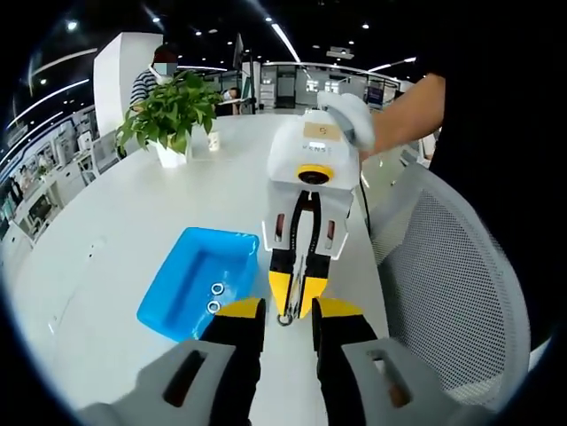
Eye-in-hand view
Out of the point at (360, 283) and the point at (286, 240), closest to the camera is the point at (286, 240).
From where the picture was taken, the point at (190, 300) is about 21.7 centimetres away.
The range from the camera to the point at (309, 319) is 21.0 centimetres.
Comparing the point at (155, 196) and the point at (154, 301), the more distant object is the point at (155, 196).
